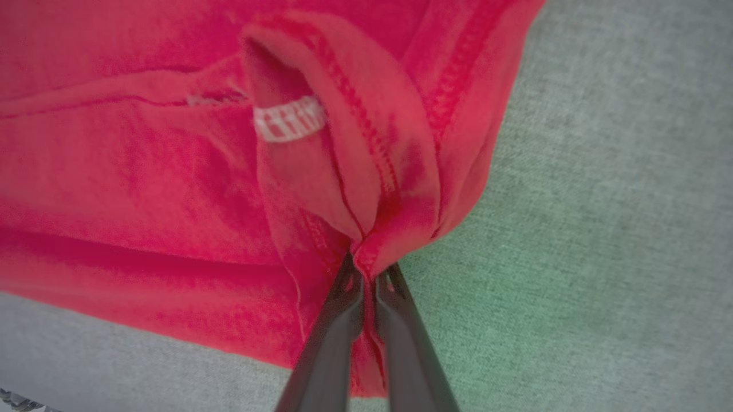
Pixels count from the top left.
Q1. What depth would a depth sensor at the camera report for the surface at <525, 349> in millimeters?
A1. Approximately 94 mm

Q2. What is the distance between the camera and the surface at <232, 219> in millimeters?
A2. Approximately 89 mm

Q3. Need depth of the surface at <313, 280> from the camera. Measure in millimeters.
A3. Approximately 91 mm

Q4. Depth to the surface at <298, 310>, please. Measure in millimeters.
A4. Approximately 93 mm

